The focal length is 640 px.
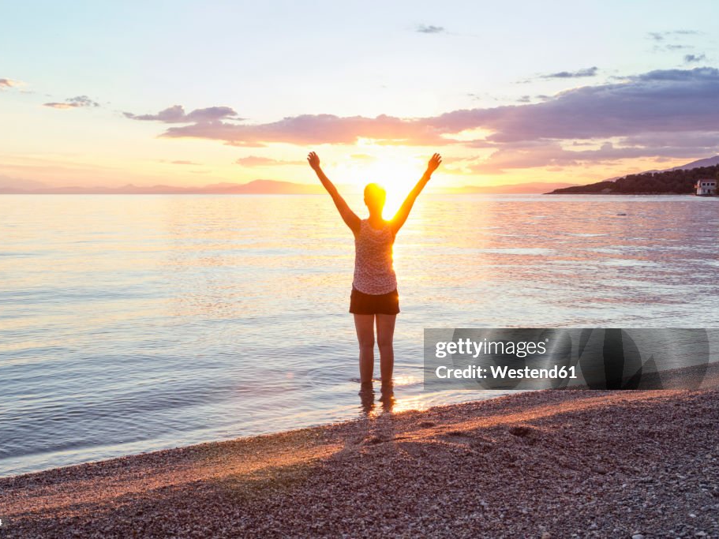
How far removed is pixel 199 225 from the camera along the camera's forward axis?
206 feet

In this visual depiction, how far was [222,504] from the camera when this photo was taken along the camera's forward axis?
4810 mm

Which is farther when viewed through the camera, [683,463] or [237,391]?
[237,391]

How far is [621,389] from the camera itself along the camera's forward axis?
943 centimetres

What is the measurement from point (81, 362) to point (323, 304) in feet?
25.5

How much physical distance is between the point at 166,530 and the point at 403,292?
16618 mm

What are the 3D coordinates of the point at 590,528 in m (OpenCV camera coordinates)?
(1.55, 1.73, 4.31)

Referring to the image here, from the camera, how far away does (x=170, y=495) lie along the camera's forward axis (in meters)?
4.98

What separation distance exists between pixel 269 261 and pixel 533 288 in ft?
45.5

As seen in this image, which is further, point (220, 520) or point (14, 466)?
point (14, 466)

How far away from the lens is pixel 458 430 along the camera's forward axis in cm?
665

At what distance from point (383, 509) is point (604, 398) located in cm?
498

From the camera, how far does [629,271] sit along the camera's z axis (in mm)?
25659

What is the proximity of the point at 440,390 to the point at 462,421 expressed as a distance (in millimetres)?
2146

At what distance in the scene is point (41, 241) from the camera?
39585mm

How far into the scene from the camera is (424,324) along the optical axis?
49.7 ft

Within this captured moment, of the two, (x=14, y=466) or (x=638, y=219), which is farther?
(x=638, y=219)

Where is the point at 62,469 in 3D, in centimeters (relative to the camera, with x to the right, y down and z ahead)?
(-311, 210, 662)

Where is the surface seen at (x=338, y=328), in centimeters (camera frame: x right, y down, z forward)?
(-49, 135, 1460)

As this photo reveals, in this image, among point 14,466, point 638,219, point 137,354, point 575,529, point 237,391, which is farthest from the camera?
point 638,219

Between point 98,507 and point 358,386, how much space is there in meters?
5.46

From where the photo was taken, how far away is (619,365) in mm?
11105

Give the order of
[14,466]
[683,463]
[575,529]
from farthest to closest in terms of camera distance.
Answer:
[14,466]
[683,463]
[575,529]
